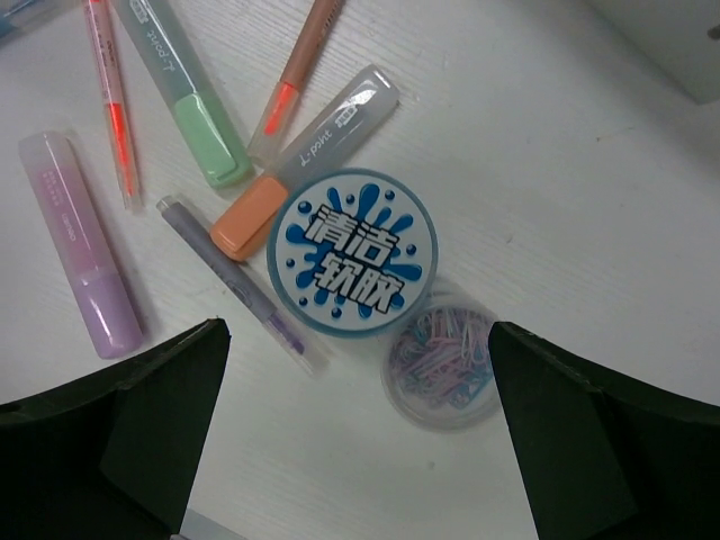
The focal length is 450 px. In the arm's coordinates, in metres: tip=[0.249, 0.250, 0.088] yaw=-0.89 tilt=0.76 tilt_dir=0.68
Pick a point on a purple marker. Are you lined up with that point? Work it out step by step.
Purple marker: pixel (48, 160)
Going straight down, the gripper lands at: (356, 319)
Error right in the image ≈ -0.155 m
Error up in the image ≈ 0.070 m
Image right, in the arm's axes = (cos(yaw), sin(yaw)) = (cos(-0.89), sin(-0.89)) = (0.629, -0.777)
Image up, in the arm's axes = (-sin(yaw), cos(yaw)) = (0.777, 0.629)
Move = error right * image right + error up * image up = -0.155 * (0.629, -0.777) + 0.070 * (0.777, 0.629) = (-0.043, 0.164) m
Goal = tip + move = (0.249, 0.250) + (-0.043, 0.164) = (0.206, 0.414) m
Distance to move = sqrt((-0.043)^2 + 0.164^2) = 0.170 m
Lined up (within 0.02 m)? 0.170 >= 0.02, so no
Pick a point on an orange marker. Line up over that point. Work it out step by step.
Orange marker: pixel (104, 36)
Going straight down, the gripper lands at: (356, 319)
Error right in the image ≈ -0.124 m
Error up in the image ≈ 0.130 m
Image right, in the arm's axes = (cos(yaw), sin(yaw)) = (cos(-0.89), sin(-0.89)) = (0.629, -0.777)
Image up, in the arm's axes = (-sin(yaw), cos(yaw)) = (0.777, 0.629)
Move = error right * image right + error up * image up = -0.124 * (0.629, -0.777) + 0.130 * (0.777, 0.629) = (0.023, 0.178) m
Goal = tip + move = (0.249, 0.250) + (0.023, 0.178) = (0.272, 0.428) m
Distance to move = sqrt(0.023^2 + 0.178^2) = 0.179 m
Lined up to begin with (within 0.02 m)? 0.179 >= 0.02, so no
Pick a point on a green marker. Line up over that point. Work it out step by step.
Green marker: pixel (159, 36)
Going straight down, the gripper lands at: (356, 319)
Error right in the image ≈ -0.093 m
Error up in the image ≈ 0.125 m
Image right, in the arm's axes = (cos(yaw), sin(yaw)) = (cos(-0.89), sin(-0.89)) = (0.629, -0.777)
Image up, in the arm's axes = (-sin(yaw), cos(yaw)) = (0.777, 0.629)
Move = error right * image right + error up * image up = -0.093 * (0.629, -0.777) + 0.125 * (0.777, 0.629) = (0.039, 0.151) m
Goal = tip + move = (0.249, 0.250) + (0.039, 0.151) = (0.288, 0.401) m
Distance to move = sqrt(0.039^2 + 0.151^2) = 0.156 m
Lined up to begin with (within 0.02 m)? 0.156 >= 0.02, so no
